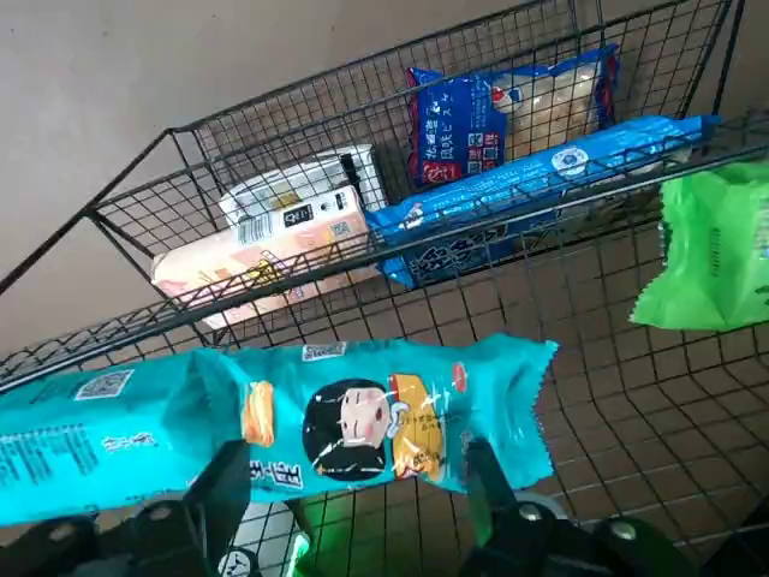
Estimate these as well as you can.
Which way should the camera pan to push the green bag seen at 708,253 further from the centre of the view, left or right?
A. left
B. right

A

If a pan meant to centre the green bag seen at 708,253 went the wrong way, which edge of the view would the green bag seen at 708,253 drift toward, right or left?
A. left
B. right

B

